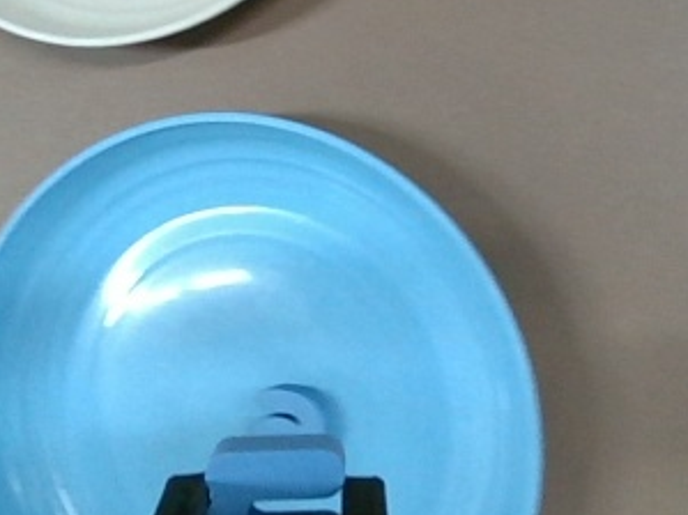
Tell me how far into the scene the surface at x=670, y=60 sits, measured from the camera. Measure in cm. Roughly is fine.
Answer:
26 cm
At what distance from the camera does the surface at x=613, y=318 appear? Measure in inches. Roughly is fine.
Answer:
11 in
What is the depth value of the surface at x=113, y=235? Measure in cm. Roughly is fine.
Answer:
30 cm
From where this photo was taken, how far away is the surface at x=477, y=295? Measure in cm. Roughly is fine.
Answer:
27 cm
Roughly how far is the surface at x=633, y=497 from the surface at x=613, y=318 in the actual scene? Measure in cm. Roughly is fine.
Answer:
5 cm
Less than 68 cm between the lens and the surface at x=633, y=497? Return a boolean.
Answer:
True
